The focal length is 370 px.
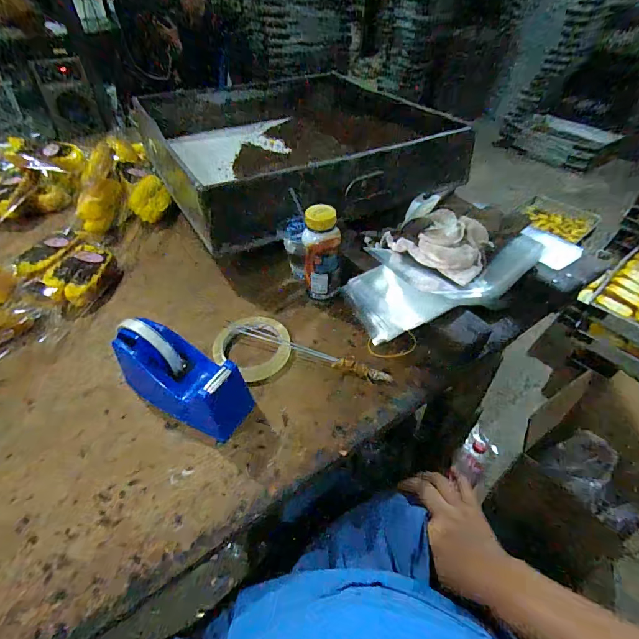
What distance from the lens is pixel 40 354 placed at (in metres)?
0.506

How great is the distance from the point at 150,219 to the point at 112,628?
636 millimetres

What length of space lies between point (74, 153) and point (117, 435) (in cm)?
69.5

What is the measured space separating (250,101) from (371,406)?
911mm

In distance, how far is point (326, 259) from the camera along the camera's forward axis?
509 millimetres

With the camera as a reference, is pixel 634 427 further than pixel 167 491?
Yes

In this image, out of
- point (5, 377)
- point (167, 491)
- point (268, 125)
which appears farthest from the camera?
point (268, 125)

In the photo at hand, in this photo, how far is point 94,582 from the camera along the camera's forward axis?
0.327 meters

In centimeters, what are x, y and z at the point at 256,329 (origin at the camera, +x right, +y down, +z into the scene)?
(-8.8, 1.4, 51.7)

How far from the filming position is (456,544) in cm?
43.0

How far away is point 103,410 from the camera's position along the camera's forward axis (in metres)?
0.444

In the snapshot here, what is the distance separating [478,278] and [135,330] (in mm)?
436

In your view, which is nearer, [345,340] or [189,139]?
[345,340]

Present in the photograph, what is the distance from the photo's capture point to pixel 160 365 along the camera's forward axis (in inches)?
15.88

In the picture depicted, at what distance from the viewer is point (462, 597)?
0.399 meters

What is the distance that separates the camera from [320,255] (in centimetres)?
50.4

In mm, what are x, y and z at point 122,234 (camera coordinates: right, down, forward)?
(-369, -161, 696)

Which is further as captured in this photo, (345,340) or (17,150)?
(17,150)

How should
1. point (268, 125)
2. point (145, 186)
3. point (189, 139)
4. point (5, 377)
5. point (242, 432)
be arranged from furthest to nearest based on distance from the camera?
point (268, 125) > point (189, 139) > point (145, 186) > point (5, 377) > point (242, 432)

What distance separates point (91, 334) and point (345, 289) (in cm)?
37.5

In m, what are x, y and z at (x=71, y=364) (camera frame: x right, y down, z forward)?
(-0.336, 0.061, 0.501)

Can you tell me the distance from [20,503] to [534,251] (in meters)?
0.690

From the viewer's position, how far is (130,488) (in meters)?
0.378
